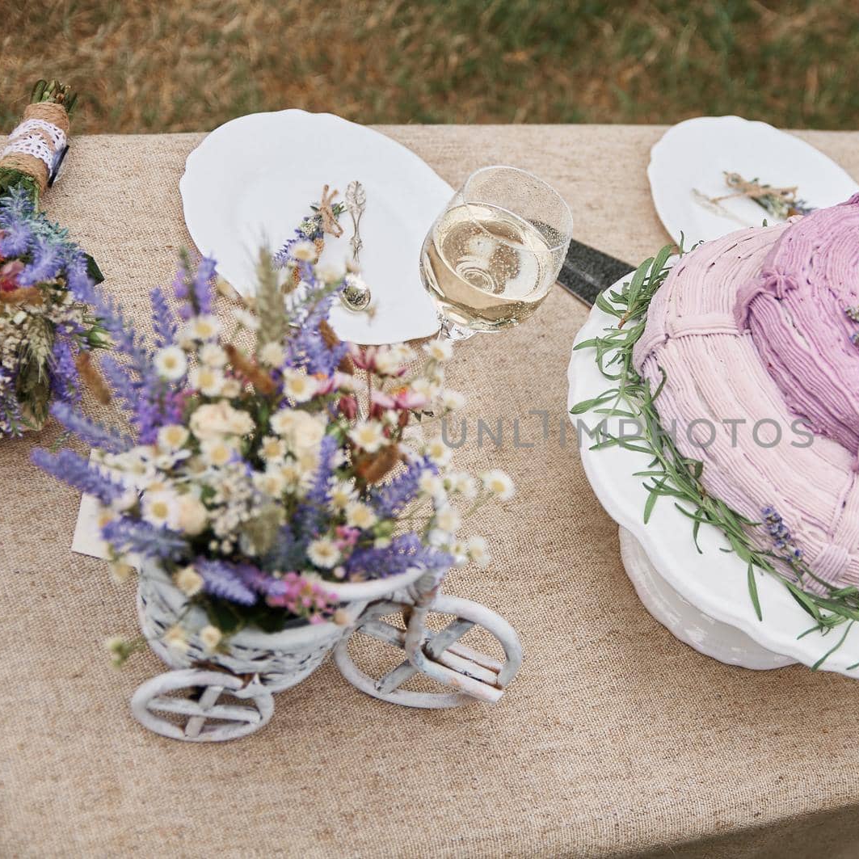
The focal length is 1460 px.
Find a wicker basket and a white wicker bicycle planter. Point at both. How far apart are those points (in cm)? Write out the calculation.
Wicker basket: pixel (237, 650), depth ≈ 77.7 cm
White wicker bicycle planter: pixel (309, 647), depth ≈ 79.4 cm
Offset across the image ≈ 3.5 cm
Depth offset = 79.4 − 77.7 = 1.7 cm
Total distance = √(offset across the image² + depth offset²) = √(3.5² + 1.7²) = 3.9 cm
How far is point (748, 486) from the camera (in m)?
0.88
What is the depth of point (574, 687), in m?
0.97
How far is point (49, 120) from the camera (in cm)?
105.6
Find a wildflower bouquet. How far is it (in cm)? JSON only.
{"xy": [269, 458], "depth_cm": 72.6}
